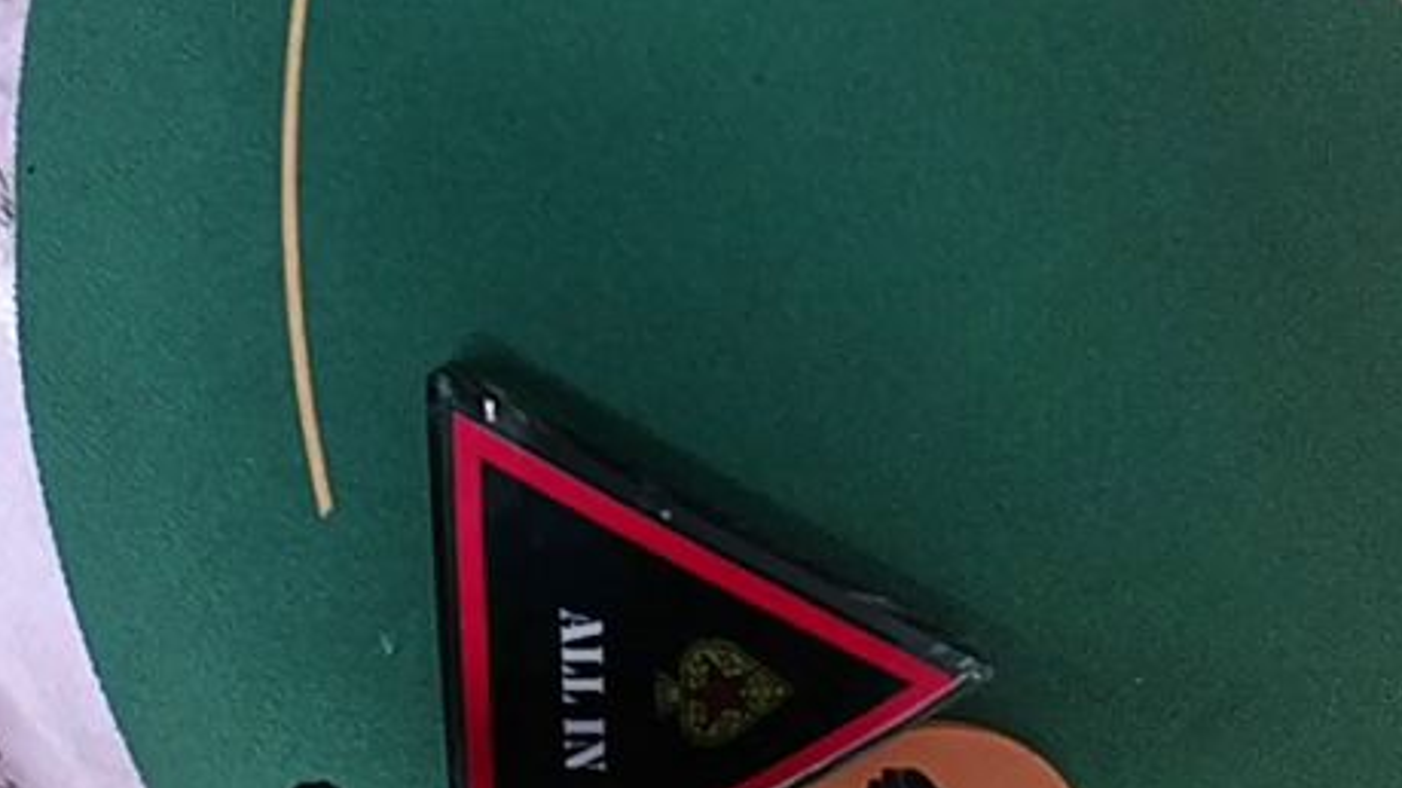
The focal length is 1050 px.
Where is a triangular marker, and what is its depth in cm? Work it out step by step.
Location: (655, 676)
Edge pixels: (447, 659), (923, 632)
Span in pixels = √((923 − 447)² + (659 − 632)²) = 477 px
Physical span ≈ 5.1 cm
Depth = focal length × physical span ÷ span in pixels = 1050 × 5.1 ÷ 477 = 11.2 cm
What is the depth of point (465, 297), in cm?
11.5
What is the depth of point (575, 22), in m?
0.114
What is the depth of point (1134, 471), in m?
0.113
